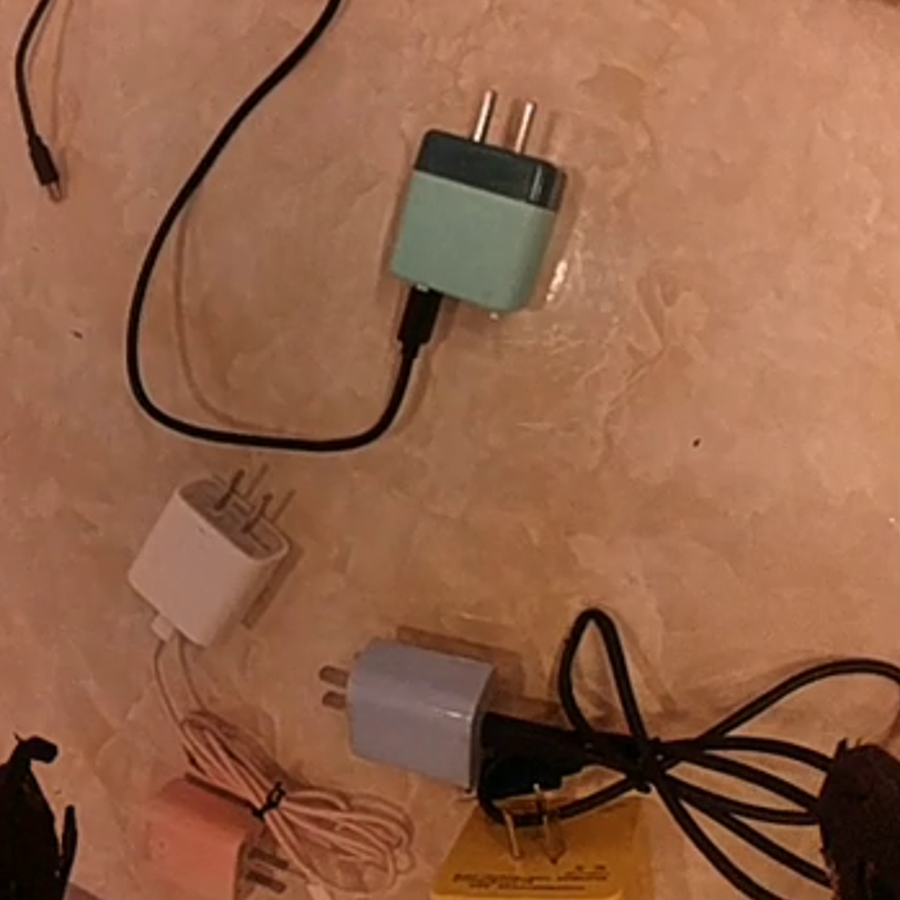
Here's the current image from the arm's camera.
For the plug near [483, 202] to get to the white charger near [212, 550], it must be dragged across the image to the left.
Vertical direction in the photo, the white charger near [212, 550] to the plug near [483, 202]: up.
